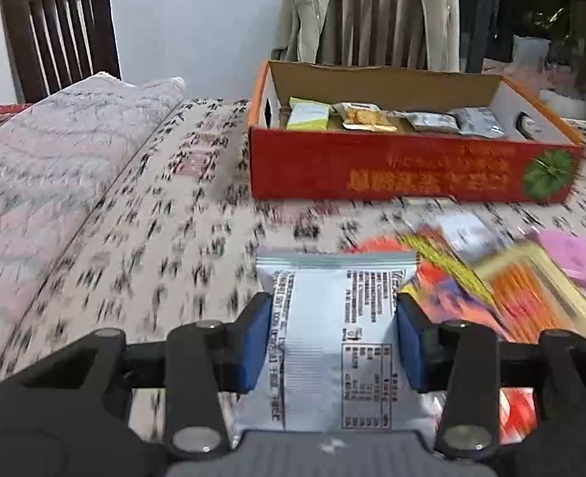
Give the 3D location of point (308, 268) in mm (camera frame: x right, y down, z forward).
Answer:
(5, 9, 146)

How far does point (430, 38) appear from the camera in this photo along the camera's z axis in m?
1.201

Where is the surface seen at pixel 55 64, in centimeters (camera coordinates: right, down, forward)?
(-50.4, -34.3, 82.7)

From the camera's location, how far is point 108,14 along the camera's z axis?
39.01 inches

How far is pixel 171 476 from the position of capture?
0.055m

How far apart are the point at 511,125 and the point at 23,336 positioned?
1.829 feet

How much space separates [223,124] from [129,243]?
0.248m

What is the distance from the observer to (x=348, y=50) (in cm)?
127.1

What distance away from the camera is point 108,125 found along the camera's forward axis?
48.6 cm

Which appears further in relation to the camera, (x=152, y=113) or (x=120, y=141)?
(x=152, y=113)

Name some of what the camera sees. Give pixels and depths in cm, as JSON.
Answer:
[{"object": "table", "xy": [168, 250], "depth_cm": 35.5}, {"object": "white packet", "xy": [336, 337], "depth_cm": 13.3}, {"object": "folded quilt", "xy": [1, 200], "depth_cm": 37.5}]

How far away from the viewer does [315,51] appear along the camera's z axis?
1.254m

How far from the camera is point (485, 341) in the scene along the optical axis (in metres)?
0.093

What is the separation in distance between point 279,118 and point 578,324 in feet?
1.409

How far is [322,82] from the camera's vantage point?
1.855ft

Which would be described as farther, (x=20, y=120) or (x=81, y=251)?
(x=20, y=120)

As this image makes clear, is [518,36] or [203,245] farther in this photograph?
[518,36]
